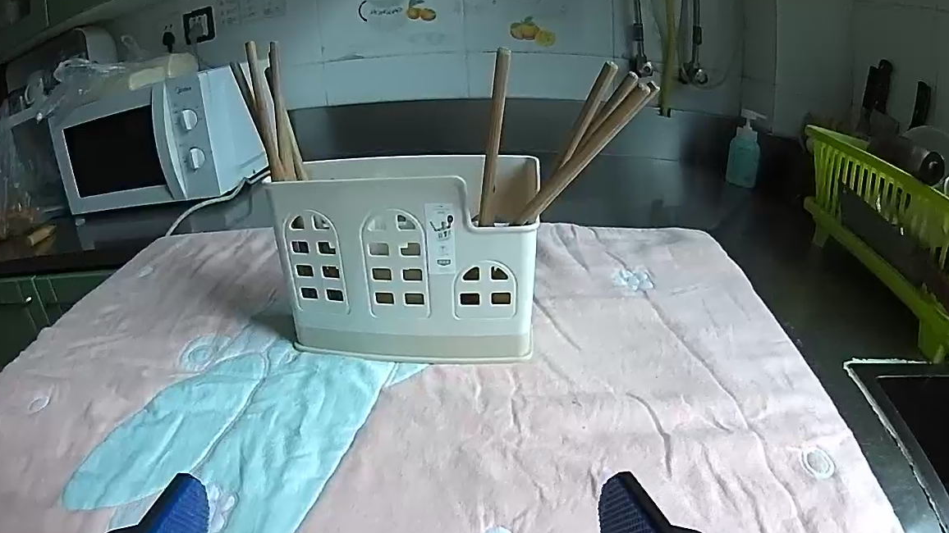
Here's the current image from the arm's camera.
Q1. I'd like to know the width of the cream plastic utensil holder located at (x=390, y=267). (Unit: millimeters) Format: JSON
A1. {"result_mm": 188}

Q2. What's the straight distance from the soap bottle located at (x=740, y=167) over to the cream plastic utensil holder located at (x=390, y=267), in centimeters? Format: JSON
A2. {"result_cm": 89.8}

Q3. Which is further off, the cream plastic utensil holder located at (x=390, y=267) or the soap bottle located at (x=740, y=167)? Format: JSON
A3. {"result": "soap bottle"}

